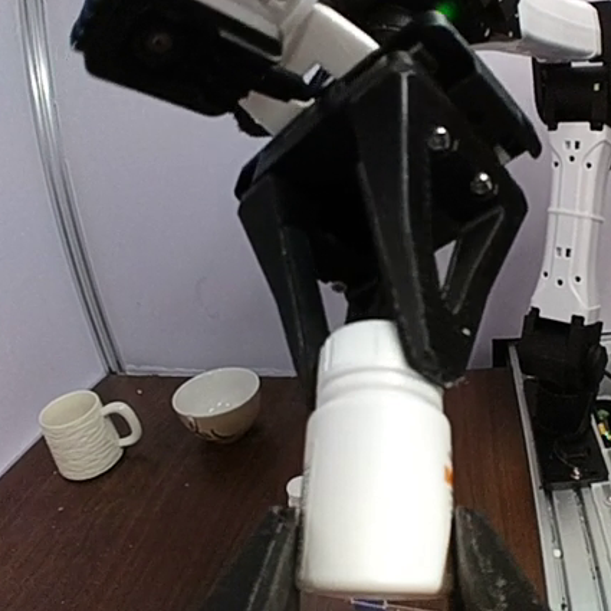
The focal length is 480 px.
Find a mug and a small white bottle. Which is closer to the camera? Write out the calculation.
Mug: at (85, 443), depth ≈ 51.0 cm
Small white bottle: at (378, 496), depth ≈ 8.3 cm
Depths: 8.3 < 51.0
Closer to the camera: small white bottle
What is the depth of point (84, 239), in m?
0.79
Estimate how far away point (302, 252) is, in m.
0.14
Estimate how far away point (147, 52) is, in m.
0.11
